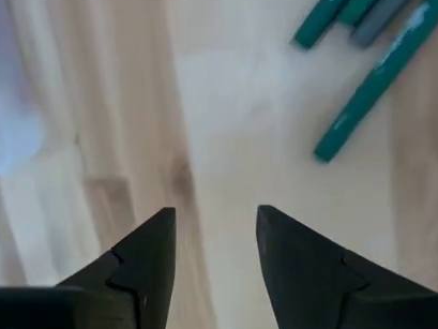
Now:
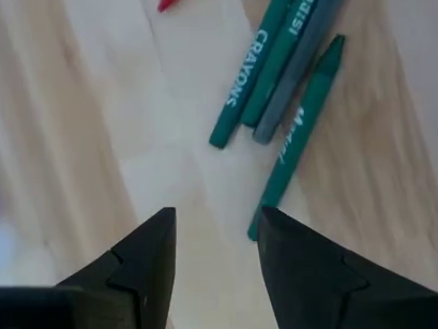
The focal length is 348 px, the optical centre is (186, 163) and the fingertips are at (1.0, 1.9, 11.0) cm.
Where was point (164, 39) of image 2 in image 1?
out of view
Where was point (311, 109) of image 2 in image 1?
[437, 7]
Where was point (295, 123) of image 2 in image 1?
[407, 27]
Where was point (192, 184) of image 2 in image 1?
[258, 90]
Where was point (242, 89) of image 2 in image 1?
out of view
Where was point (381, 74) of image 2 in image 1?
out of view
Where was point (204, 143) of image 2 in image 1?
[283, 43]
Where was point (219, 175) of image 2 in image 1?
[295, 79]
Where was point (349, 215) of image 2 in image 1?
out of view
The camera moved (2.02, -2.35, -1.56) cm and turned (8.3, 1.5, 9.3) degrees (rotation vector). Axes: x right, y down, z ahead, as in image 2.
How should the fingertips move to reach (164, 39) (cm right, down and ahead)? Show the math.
Match in image 1: out of view, so can't triangulate
Depth by eye ≈ 15.7 cm
Right of the camera = (x - centre x) · depth / focal length = (164 - 186) · 15.7 / 348 = -1.0 cm
Down from the camera = (y - centre y) · depth / focal length = (39 - 163) · 15.7 / 348 = -5.6 cm
Offset = (right, down, depth) - fingertips = (-1.0, -5.6, 15.7) - (1.0, 1.9, 11.0) = (-2.0, -7.5, 4.7) cm
Is that point where the fingertips would close? no
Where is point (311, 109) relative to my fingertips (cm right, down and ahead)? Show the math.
Match in image 1: (437, 7)
Lens distortion: small
Without the rotation = (437, 7) rotated by (-8.3, -1.5, -9.3) degrees = (387, 32)
Disparity in y = 32 - 109 = -77 px
Pixels from centre = 32 - 163 = -131 px
Depth = (focal length · move down - pixels from centre · move ahead) / disparity = (348 · (-2.35) - (-131) · (-1.56)) / (-77) = (-817.8 - 204.36) / (-77) = -1022.16 / (-77) = 13.3 cm
Right of the camera = (x - centre x) · depth / focal length = (311 - 186) · 13.3 / 348 = 4.8 cm
Down from the camera = (y - centre y) · depth / focal length = (109 - 163) · 13.3 / 348 = -2.1 cm
Offset = (right, down, depth) - fingertips = (4.8, -2.1, 13.3) - (1.0, 1.9, 11.0) = (3.8, -4.0, 2.3) cm
Is that point where the fingertips would close? no
